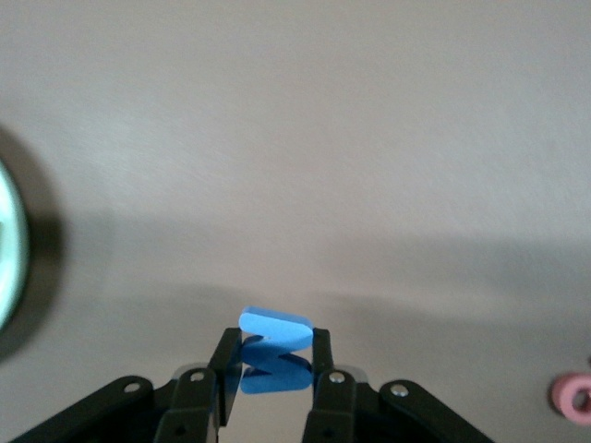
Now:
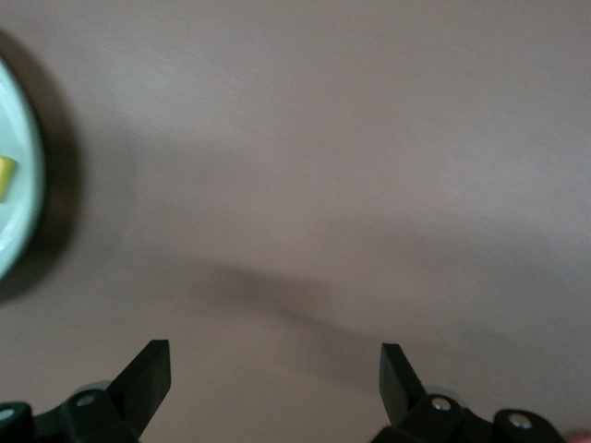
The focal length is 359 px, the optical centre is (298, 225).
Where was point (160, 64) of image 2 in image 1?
[124, 115]
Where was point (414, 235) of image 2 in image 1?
[376, 224]
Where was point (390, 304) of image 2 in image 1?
[368, 291]
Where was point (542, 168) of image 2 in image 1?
[473, 144]
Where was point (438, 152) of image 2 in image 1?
[380, 147]
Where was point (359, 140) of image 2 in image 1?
[310, 149]
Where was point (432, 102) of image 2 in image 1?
[366, 105]
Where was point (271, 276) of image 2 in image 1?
[254, 286]
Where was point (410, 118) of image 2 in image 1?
[350, 122]
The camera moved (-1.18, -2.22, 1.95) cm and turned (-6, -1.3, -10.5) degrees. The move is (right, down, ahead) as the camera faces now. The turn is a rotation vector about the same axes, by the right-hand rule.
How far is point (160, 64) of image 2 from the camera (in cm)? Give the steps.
In image 1: (124, 115)
Lens distortion: small
With the camera's turn undone = (124, 115) rotated by (6, 1.3, 10.5) degrees = (154, 43)
Disparity in y = 43 - 64 = -21 px
Pixels from centre = 43 - 225 = -182 px
Depth = (focal length * move down - pixels from centre * move ahead) / disparity = (359 * (-2.22) - (-182) * 1.95) / (-21) = (-796.98 - (-354.9)) / (-21) = -442.08 / (-21) = 21.1 cm
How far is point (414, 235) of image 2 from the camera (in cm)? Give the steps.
In image 1: (376, 224)
Lens distortion: small
With the camera's turn undone = (376, 224) rotated by (6, 1.3, 10.5) degrees = (387, 202)
Disparity in y = 202 - 235 = -33 px
Pixels from centre = 202 - 225 = -23 px
Depth = (focal length * move down - pixels from centre * move ahead) / disparity = (359 * (-2.22) - (-23) * 1.95) / (-33) = (-796.98 - (-44.85)) / (-33) = -752.13 / (-33) = 22.8 cm
